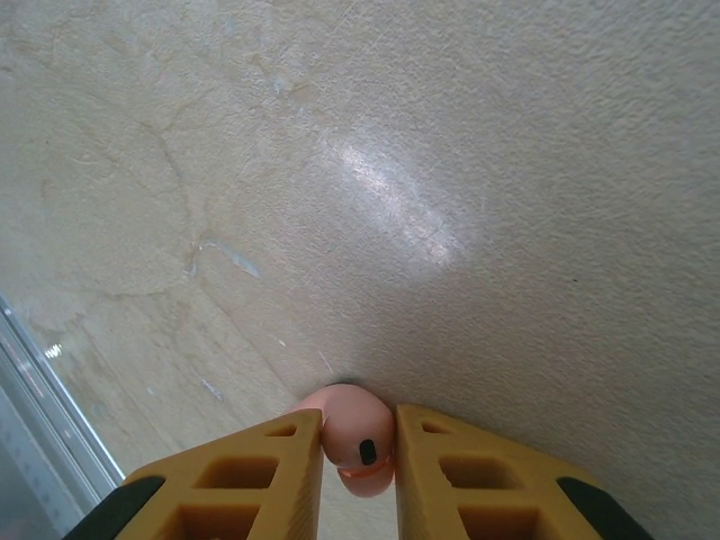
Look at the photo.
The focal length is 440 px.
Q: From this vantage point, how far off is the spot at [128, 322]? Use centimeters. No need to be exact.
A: approx. 15 centimeters
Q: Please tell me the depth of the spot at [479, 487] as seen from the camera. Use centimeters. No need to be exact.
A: approx. 7 centimeters
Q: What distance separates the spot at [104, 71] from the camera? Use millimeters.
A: approx. 114 millimeters
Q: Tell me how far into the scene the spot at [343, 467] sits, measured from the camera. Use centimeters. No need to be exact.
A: approx. 9 centimeters
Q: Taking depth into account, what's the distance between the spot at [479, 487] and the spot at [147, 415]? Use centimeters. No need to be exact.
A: approx. 13 centimeters
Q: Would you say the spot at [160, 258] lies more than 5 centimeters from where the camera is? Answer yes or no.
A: yes
